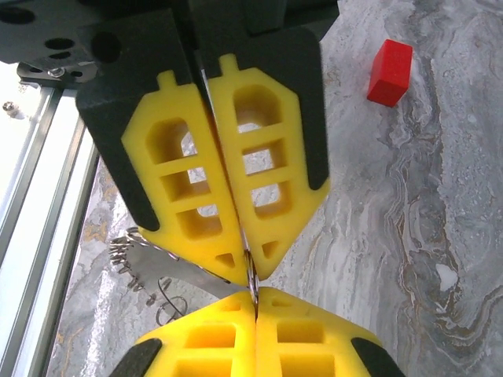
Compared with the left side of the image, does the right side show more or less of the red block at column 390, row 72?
more
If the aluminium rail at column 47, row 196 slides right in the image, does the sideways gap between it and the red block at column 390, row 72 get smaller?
yes
